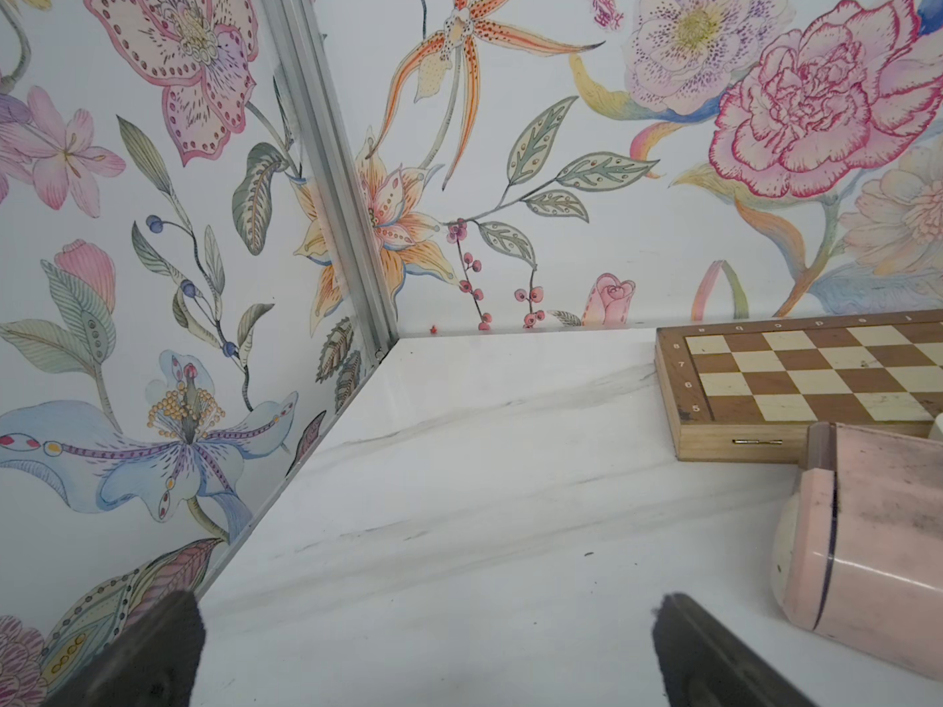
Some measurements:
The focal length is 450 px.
**To centre the chessboard near (879,370) in the shot, which way should the camera pan, right or left?**
right

**Judging by the camera image, is 'the gripper is not to the right of the pink crank sharpener near (901,574)' false or true?**
true

**Does the left half of the photo contain more or less of the pink crank sharpener near (901,574) than the right half?**
less

